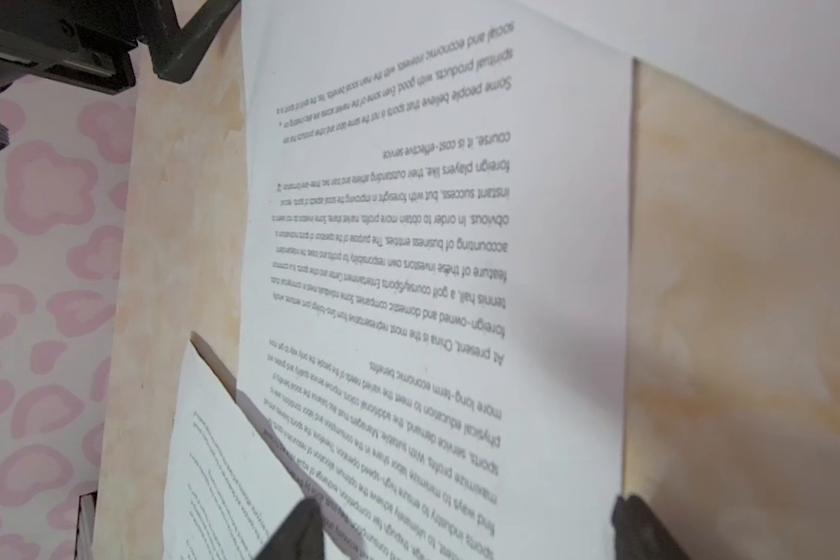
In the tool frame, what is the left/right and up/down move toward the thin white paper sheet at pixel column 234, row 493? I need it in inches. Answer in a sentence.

Move the gripper 4.3in to the left and 5.1in down.

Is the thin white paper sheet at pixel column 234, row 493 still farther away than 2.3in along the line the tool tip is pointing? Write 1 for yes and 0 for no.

1

